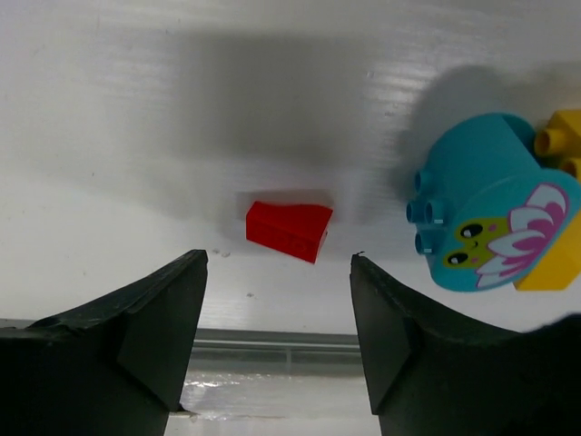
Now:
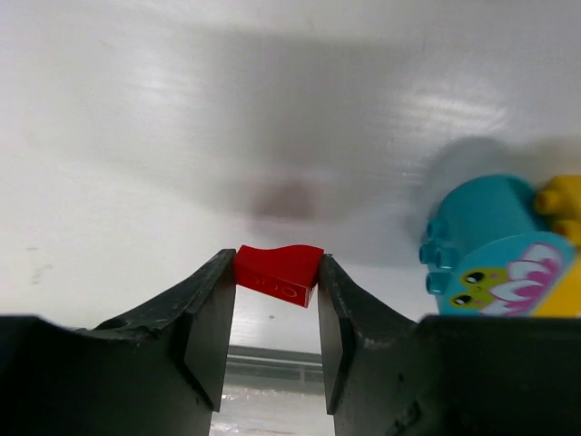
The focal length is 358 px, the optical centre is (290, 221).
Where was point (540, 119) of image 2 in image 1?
[542, 39]
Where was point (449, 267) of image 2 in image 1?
[442, 221]
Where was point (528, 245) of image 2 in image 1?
[532, 187]
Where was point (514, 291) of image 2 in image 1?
[514, 244]
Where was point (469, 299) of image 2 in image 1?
[465, 257]
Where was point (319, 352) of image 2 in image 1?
[304, 331]
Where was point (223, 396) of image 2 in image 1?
[206, 384]
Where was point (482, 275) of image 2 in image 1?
[480, 228]
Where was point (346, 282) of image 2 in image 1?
on the gripper
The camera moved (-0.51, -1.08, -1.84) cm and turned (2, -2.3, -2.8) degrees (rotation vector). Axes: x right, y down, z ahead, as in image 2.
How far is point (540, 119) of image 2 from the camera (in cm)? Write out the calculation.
In image 1: (542, 39)
Lens distortion: small
Without the rotation = (542, 39) rotated by (-2, 2.3, 2.8) degrees = (568, 62)
Shift in y = 62 - 119 = -57 px
Pixels from centre = 62 - 221 = -159 px
Depth = (focal length * move down - pixels from centre * move ahead) / shift = (358 * (-1.08) - (-159) * (-1.84)) / (-57) = (-386.64 - 292.56) / (-57) = -679.2 / (-57) = 11.9 cm
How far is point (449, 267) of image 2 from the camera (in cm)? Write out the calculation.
In image 1: (442, 221)
Lens distortion: small
Without the rotation = (442, 221) rotated by (-2, 2.3, 2.8) degrees = (459, 242)
Shift in y = 242 - 267 = -25 px
Pixels from centre = 242 - 221 = 21 px
Depth = (focal length * move down - pixels from centre * move ahead) / shift = (358 * (-1.08) - 21 * (-1.84)) / (-25) = (-386.64 - (-38.64)) / (-25) = -348 / (-25) = 13.9 cm
